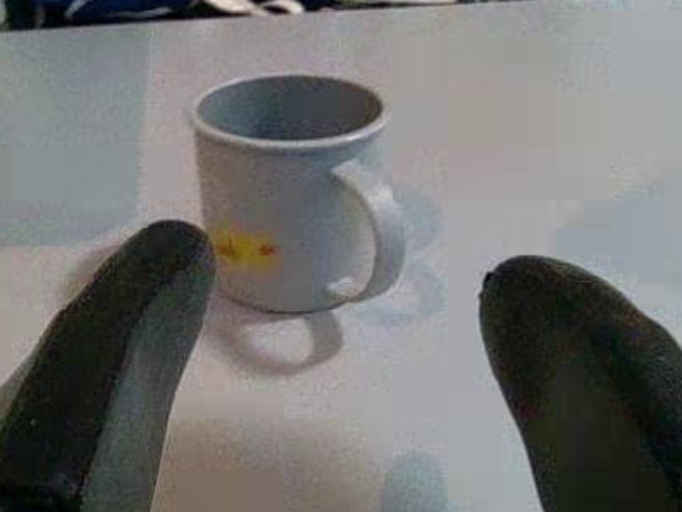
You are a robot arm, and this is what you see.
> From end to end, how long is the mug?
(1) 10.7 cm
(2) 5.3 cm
1
